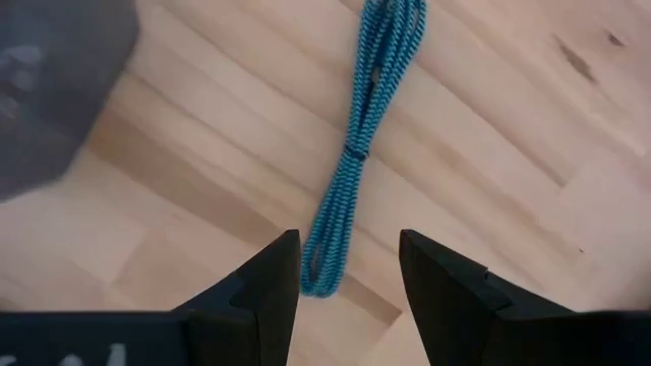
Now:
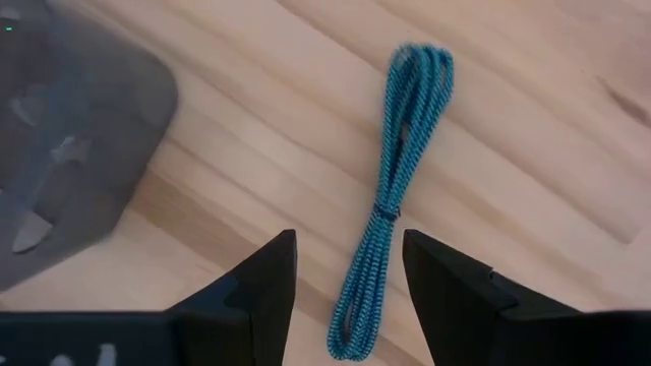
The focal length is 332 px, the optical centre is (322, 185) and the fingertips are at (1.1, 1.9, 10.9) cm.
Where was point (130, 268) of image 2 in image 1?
[84, 213]
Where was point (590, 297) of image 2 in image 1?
[529, 235]
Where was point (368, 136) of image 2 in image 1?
[339, 76]
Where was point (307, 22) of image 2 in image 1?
out of view
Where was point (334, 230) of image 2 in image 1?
[300, 169]
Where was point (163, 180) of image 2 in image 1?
[120, 116]
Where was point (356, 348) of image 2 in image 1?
[322, 287]
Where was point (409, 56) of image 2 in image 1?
out of view
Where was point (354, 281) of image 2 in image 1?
[322, 224]
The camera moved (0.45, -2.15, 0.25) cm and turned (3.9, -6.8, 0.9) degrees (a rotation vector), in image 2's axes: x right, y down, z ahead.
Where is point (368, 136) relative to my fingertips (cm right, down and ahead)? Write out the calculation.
In image 1: (339, 76)
Lens distortion: small
With the camera's turn undone = (339, 76) rotated by (-3.9, 6.8, -0.9) degrees = (377, 99)
Parallax in y = 99 − 136 = -37 px
Pixels from centre = 99 − 185 = -86 px
Depth = (focal length × move down − pixels from centre × move ahead) / parallax = (332 × (-2.15) − (-86) × 0.25) / (-37) = (-713.8 − (-21.5)) / (-37) = -692.3 / (-37) = 18.7 cm
Right of the camera = (x − centre x) × depth / focal length = (368 − 322) × 18.7 / 332 = 2.6 cm
Down from the camera = (y − centre y) × depth / focal length = (136 − 185) × 18.7 / 332 = -2.8 cm
Offset = (right, down, depth) − fingertips = (2.6, -2.8, 18.7) − (1.1, 1.9, 10.9) = (1.5, -4.7, 7.8) cm
Between the fingers? no
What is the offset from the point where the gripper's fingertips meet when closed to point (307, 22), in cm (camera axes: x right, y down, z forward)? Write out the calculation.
In image 1: out of view, so can't triangulate
Depth by eye ≈ 18.3 cm
Right of the camera = (x − centre x) × depth / focal length = (307 − 322) × 18.3 / 332 = -0.8 cm
Down from the camera = (y − centre y) × depth / focal length = (22 − 185) × 18.3 / 332 = -9.0 cm
Offset = (right, down, depth) − fingertips = (-0.8, -9.0, 18.3) − (1.1, 1.9, 10.9) = (-1.9, -10.9, 7.4) cm
Between the fingers? no
